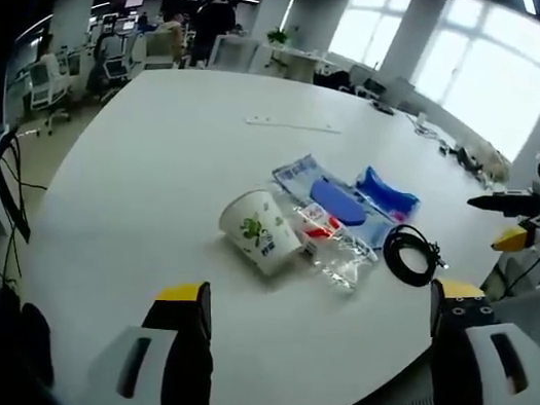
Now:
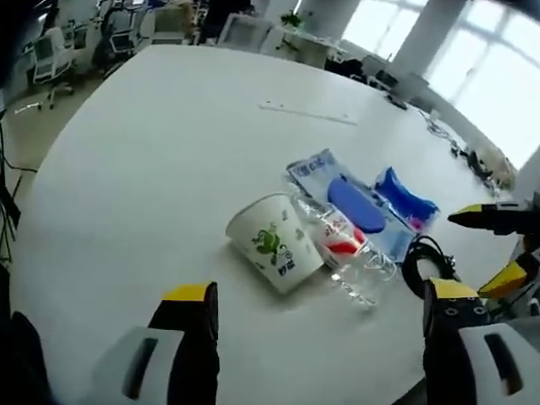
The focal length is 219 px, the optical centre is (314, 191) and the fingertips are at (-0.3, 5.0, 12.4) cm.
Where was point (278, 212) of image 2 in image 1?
[261, 204]
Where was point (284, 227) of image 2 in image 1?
[266, 216]
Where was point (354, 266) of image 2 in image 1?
[333, 252]
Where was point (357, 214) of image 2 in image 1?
[338, 209]
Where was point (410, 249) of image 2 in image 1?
[392, 238]
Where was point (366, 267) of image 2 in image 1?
[343, 250]
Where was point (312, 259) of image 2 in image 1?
[290, 241]
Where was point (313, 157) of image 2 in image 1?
[296, 162]
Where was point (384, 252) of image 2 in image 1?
[362, 239]
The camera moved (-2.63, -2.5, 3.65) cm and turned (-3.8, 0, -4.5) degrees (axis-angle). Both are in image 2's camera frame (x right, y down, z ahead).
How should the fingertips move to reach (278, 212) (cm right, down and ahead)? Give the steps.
In image 1: (261, 204)
Lens distortion: small
Corrected for the turn = (261, 204) rotated by (3.8, 0, 4.5) degrees = (261, 185)
Shift in y = 185 - 212 = -27 px
Pixels from centre = 185 - 191 = -6 px
Depth = (focal length * move down - pixels from centre * move ahead) / shift = (219 * (-2.5) - (-6) * 3.65) / (-27) = (-547.5 - (-21.9)) / (-27) = -525.6 / (-27) = 19.5 cm
Right of the camera = (x - centre x) * depth / focal length = (278 - 314) * 19.5 / 219 = -3.2 cm
Down from the camera = (y - centre y) * depth / focal length = (212 - 191) * 19.5 / 219 = 1.9 cm
Offset = (right, down, depth) - fingertips = (-3.2, 1.9, 19.5) - (-0.3, 5.0, 12.4) = (-2.9, -3.1, 7.1) cm
Would the fingertips close on that exact spot? no
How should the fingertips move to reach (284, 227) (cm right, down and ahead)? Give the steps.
In image 1: (266, 216)
Lens distortion: small
Corrected for the turn = (266, 216) rotated by (3.8, 0, 4.5) degrees = (265, 198)
Shift in y = 198 - 227 = -29 px
Pixels from centre = 198 - 191 = 7 px
Depth = (focal length * move down - pixels from centre * move ahead) / shift = (219 * (-2.5) - 7 * 3.65) / (-29) = (-547.5 - 25.55) / (-29) = -573.05 / (-29) = 19.8 cm
Right of the camera = (x - centre x) * depth / focal length = (284 - 314) * 19.8 / 219 = -2.7 cm
Down from the camera = (y - centre y) * depth / focal length = (227 - 191) * 19.8 / 219 = 3.3 cm
Offset = (right, down, depth) - fingertips = (-2.7, 3.3, 19.8) - (-0.3, 5.0, 12.4) = (-2.4, -1.7, 7.4) cm
Would the fingertips close on that exact spot? no
